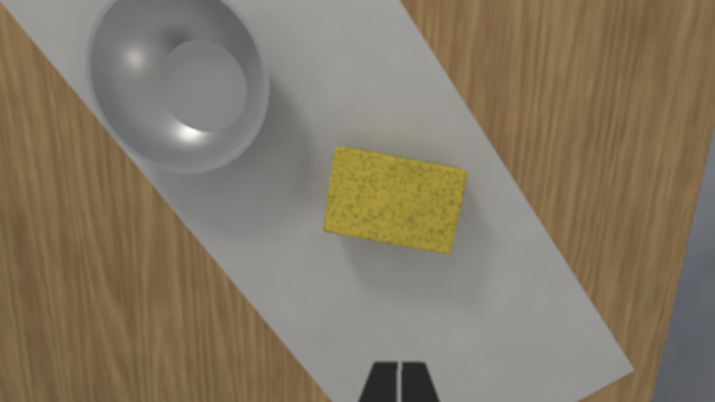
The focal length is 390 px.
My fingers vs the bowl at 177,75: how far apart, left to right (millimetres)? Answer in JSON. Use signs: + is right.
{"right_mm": -173}

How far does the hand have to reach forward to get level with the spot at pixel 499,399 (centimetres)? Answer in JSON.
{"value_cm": 21.2}

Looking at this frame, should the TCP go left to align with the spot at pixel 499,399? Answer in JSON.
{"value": false}

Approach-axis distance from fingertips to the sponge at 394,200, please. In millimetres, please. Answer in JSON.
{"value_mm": 178}

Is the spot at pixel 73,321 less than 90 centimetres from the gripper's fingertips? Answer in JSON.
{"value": true}

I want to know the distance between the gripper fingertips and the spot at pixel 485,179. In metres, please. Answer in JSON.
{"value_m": 0.228}

